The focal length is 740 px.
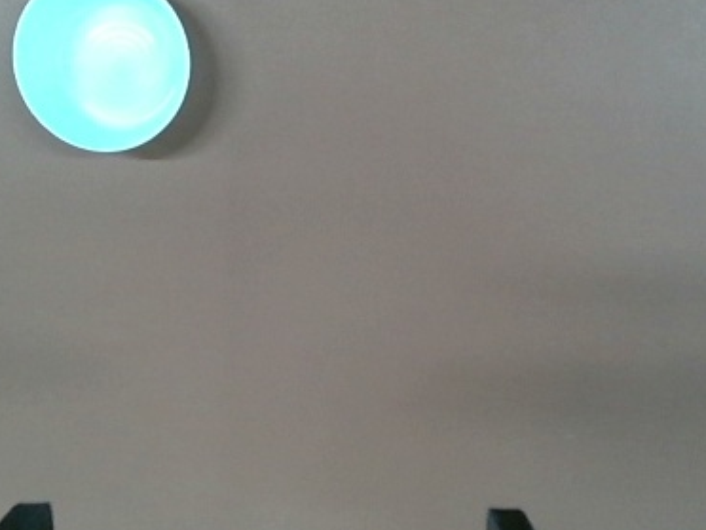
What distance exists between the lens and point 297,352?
56.6cm

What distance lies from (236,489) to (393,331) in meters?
0.184

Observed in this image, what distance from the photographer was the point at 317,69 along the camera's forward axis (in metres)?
0.520

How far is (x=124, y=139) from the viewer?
0.505 metres

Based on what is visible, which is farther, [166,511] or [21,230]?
[166,511]

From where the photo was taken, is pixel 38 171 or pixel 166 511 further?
pixel 166 511

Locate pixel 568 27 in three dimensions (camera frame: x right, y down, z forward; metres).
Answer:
(0.149, -0.165, 0.513)

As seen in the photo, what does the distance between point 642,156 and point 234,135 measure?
11.58 inches

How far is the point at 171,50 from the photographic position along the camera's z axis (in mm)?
505

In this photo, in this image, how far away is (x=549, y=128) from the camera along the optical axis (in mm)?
529

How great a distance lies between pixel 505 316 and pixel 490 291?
0.074ft

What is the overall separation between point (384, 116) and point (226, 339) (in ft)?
0.674

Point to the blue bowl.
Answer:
(103, 57)

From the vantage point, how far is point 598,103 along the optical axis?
1.720 ft

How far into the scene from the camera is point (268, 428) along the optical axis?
0.580 metres

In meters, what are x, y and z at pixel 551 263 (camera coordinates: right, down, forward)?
(0.146, -0.002, 0.550)

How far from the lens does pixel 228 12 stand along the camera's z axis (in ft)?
1.677

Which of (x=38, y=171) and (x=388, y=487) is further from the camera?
(x=388, y=487)
